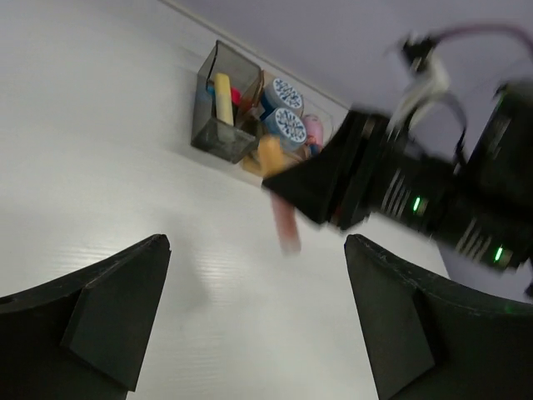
Does the TCP fall short of the pink bottle located at (312, 130) after 80 centimeters along its heading? Yes or no?
=> no
Determine if the pink bottle located at (312, 130) is positioned left of the end effector. Yes or no?
=> no
